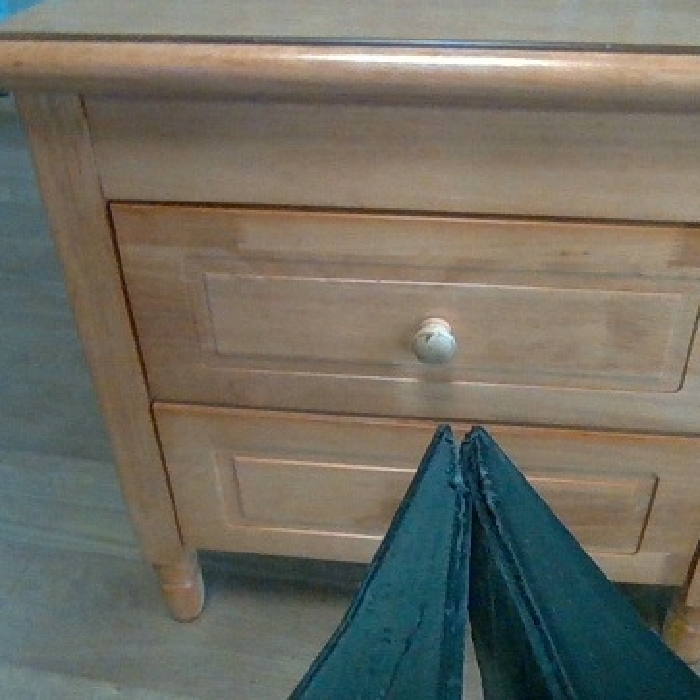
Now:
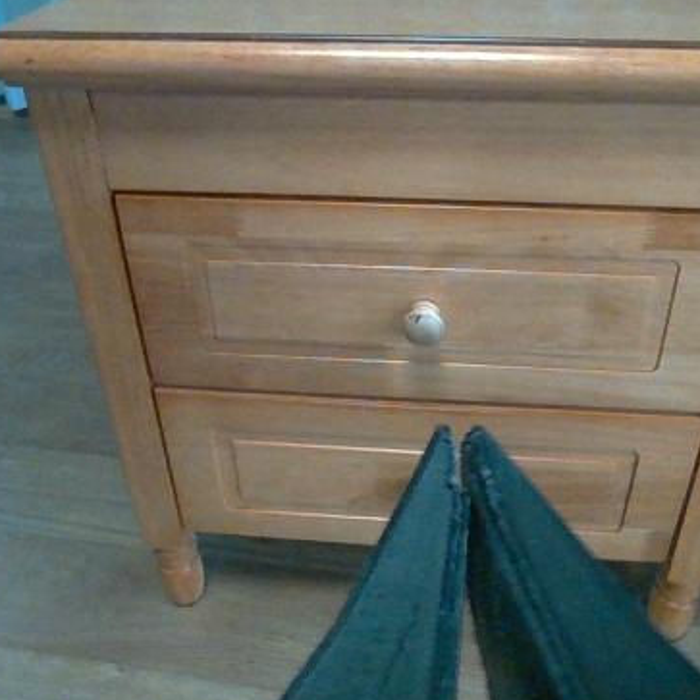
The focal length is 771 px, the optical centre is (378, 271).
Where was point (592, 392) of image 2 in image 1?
[611, 412]
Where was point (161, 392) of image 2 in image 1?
[159, 407]
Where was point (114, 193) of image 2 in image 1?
[110, 203]
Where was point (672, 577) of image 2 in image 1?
[690, 601]
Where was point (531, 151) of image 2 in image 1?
[551, 162]
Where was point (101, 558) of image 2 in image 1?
[100, 569]
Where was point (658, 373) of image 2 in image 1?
[681, 394]
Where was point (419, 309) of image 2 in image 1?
[429, 326]
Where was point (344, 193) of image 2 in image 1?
[351, 205]
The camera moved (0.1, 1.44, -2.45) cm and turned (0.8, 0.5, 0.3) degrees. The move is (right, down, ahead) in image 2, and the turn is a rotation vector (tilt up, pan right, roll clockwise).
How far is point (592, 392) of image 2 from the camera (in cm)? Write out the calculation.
Same point in image 1: (611, 412)
Lens distortion: small
Corrected for the turn = (611, 412) rotated by (-0.8, -0.5, -0.3) degrees = (605, 422)
Shift in y = 422 − 392 = 30 px
Pixels from centre = 422 − 271 = 151 px
Depth = (focal length × move down − pixels from centre × move ahead) ÷ shift = (771 × 1.44 − 151 × (-2.45)) ÷ 30 = (1110.24 − (-369.95)) ÷ 30 = 1480.19 ÷ 30 = 49.3 cm
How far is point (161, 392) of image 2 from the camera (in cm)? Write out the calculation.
Same point in image 1: (159, 407)
Lens distortion: small
Corrected for the turn = (159, 407) rotated by (-0.8, -0.5, -0.3) degrees = (152, 420)
Shift in y = 420 − 392 = 28 px
Pixels from centre = 420 − 271 = 149 px
Depth = (focal length × move down − pixels from centre × move ahead) ÷ shift = (771 × 1.44 − 149 × (-2.45)) ÷ 28 = (1110.24 − (-365.05)) ÷ 28 = 1475.29 ÷ 28 = 52.7 cm
